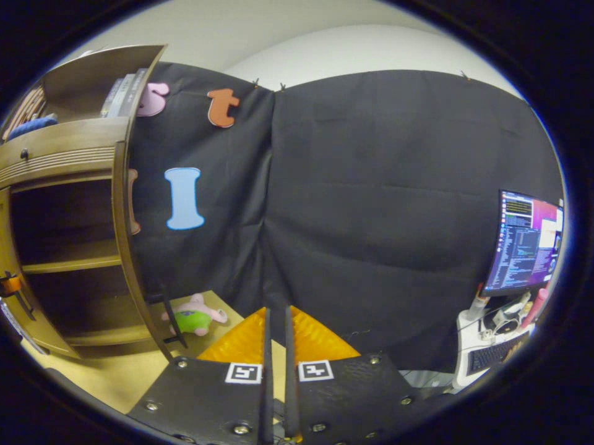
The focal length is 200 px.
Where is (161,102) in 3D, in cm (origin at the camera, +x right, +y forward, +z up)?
(-61.8, 61.3, 67.3)

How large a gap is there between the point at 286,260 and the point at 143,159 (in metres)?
0.916

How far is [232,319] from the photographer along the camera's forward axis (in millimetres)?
666

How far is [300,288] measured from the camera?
39.46 inches

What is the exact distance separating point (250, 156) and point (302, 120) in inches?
14.73

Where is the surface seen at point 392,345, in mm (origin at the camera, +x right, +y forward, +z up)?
(464, 665, -627)

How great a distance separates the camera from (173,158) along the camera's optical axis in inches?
28.94

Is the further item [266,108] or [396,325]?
[266,108]

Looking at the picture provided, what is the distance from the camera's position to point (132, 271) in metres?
0.147

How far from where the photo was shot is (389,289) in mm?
709

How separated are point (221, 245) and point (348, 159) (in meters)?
0.791

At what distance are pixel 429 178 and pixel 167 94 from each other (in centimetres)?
123.4

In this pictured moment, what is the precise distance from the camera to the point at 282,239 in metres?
1.057

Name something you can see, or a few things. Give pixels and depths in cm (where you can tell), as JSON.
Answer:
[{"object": "bench", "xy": [125, 376]}, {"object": "plush toy", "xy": [192, 316], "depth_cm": 52.9}, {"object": "monitor", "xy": [523, 244]}, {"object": "keyboard", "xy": [489, 358]}, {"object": "cabinet", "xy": [56, 154]}, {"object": "shelf", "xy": [75, 262]}]

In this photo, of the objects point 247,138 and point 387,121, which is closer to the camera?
point 387,121

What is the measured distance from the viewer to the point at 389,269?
714 mm

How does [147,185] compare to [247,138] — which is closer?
[147,185]

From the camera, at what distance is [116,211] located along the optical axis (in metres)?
0.129
